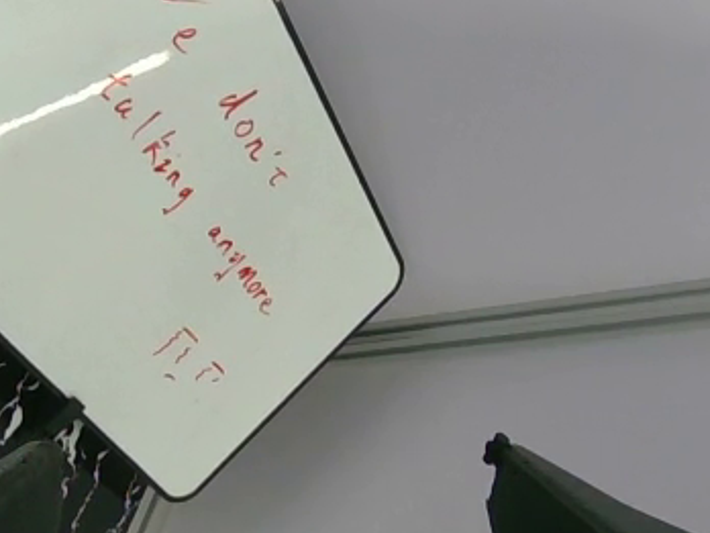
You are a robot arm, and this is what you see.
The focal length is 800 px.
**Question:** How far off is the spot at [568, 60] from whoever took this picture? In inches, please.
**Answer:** 23.5 inches

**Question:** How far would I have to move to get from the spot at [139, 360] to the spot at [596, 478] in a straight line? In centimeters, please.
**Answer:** 35.6 centimeters

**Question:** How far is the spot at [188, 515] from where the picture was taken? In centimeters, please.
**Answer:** 72.3 centimeters

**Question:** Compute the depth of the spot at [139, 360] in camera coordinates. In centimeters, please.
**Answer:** 58.7 centimeters

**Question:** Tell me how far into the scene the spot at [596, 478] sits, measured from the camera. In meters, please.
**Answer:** 0.607 meters

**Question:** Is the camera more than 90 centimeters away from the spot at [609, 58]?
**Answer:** nope

